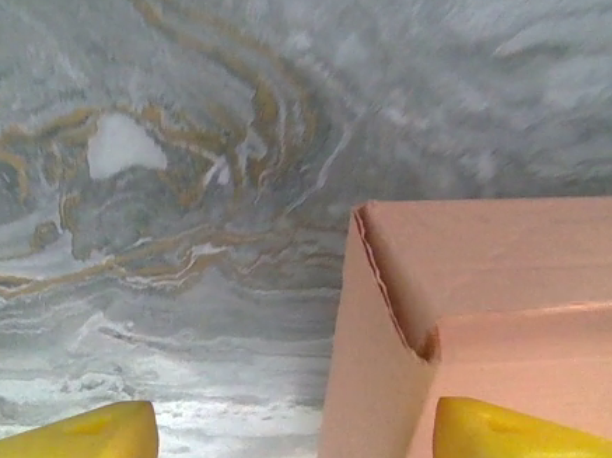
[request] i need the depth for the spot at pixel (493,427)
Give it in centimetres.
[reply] Looks like 7.9 cm.
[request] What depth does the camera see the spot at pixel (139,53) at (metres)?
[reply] Somewhere near 0.146 m.
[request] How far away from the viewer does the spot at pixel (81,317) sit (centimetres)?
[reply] 15.9 cm.
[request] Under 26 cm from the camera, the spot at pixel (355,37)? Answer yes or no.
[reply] yes
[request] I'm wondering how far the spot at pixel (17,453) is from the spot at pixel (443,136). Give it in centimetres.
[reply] It comes to 13.1 cm.
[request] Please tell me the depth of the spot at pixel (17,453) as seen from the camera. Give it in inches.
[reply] Roughly 2.8 in.
